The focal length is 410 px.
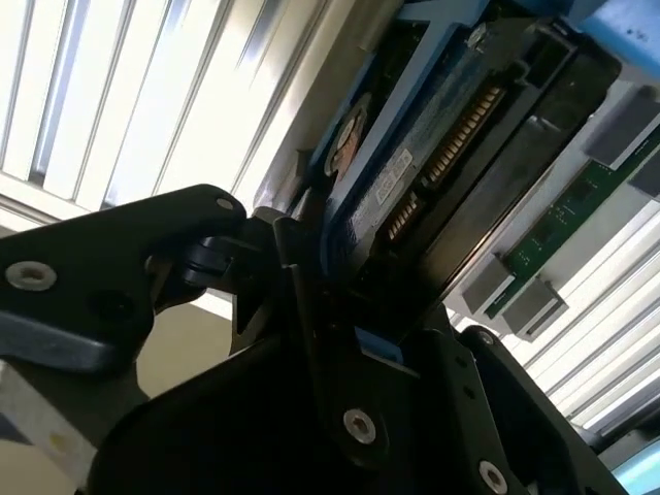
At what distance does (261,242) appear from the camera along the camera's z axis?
0.351 ft

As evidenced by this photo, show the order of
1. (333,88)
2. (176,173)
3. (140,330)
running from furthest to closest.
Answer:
1. (176,173)
2. (333,88)
3. (140,330)

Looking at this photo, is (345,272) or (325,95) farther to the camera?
(325,95)

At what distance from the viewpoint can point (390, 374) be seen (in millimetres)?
86

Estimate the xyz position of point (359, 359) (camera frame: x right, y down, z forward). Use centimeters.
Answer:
(0.5, 2.1, 7.7)

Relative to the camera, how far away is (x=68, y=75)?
0.674 feet

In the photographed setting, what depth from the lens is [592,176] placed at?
0.22 meters

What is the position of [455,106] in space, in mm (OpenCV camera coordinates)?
(27, -31, 88)

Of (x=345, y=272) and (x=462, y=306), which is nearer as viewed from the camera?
(x=345, y=272)

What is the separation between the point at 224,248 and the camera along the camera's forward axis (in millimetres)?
98

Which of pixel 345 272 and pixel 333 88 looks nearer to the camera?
pixel 345 272

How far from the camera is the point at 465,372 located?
0.09m

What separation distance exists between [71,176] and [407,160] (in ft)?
0.70

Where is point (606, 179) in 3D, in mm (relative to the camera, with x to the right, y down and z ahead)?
(147, -38, 214)

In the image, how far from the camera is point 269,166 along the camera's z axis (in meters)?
0.23

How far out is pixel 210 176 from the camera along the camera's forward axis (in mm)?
234

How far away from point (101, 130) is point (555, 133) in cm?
22.4

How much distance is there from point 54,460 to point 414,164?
0.282ft

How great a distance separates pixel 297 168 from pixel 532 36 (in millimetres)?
154

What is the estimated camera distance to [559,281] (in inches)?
10.58

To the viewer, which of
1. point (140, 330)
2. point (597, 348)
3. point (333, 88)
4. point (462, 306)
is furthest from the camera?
point (597, 348)

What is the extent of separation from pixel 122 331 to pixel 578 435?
0.10 m

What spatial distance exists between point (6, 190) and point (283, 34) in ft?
0.60
